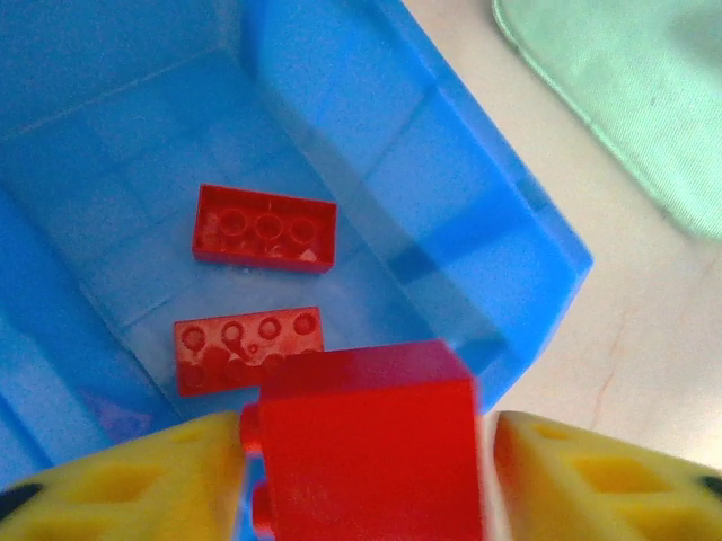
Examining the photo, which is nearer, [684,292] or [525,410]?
[525,410]

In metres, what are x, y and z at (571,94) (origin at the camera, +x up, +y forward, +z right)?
(0.121, 0.304, 0.145)

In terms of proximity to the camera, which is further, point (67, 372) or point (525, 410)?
point (525, 410)

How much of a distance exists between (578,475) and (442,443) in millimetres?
21

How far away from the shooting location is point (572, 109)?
1.026ft

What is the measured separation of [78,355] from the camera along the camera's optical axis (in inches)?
4.72

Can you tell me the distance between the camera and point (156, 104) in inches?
8.81

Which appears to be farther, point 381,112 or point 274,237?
point 274,237

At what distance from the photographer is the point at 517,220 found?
5.92 inches

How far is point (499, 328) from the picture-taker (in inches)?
7.63

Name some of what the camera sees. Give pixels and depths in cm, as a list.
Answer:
- red brick [361,475]: 7.6 cm

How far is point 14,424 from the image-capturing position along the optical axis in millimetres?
90

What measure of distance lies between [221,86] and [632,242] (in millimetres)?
286

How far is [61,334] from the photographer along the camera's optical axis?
0.120 metres

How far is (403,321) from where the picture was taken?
0.785ft

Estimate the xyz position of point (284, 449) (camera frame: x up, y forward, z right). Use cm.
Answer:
(-3.1, 7.6, -1.3)

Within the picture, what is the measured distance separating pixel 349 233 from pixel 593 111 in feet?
0.651

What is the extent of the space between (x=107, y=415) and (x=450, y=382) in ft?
0.274
